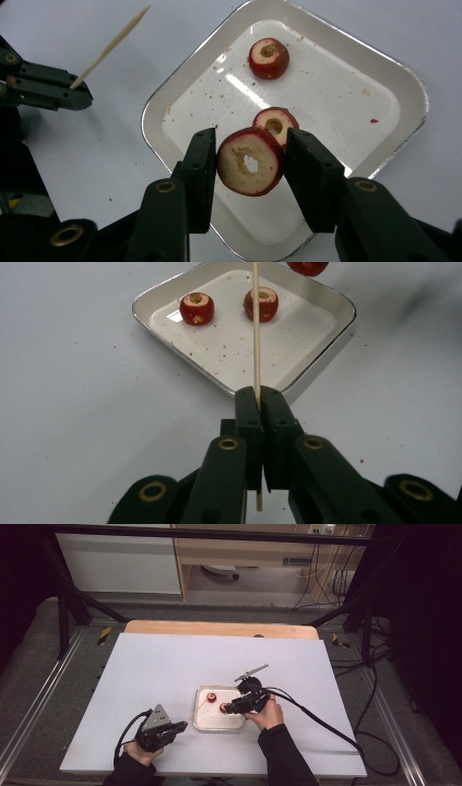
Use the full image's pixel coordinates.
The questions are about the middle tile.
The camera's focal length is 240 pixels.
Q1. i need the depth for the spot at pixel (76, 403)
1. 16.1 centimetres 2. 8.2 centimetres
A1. 1. 16.1 centimetres

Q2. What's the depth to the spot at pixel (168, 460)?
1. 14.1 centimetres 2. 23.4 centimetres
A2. 1. 14.1 centimetres

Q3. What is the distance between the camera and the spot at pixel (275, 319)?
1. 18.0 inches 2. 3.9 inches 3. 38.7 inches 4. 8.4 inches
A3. 4. 8.4 inches

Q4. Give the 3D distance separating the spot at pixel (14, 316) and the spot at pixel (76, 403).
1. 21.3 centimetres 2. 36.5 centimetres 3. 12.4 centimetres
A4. 3. 12.4 centimetres

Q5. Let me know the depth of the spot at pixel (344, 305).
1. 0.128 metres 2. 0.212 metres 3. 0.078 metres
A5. 2. 0.212 metres

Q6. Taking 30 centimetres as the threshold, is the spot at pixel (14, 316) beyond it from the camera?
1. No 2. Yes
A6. 1. No

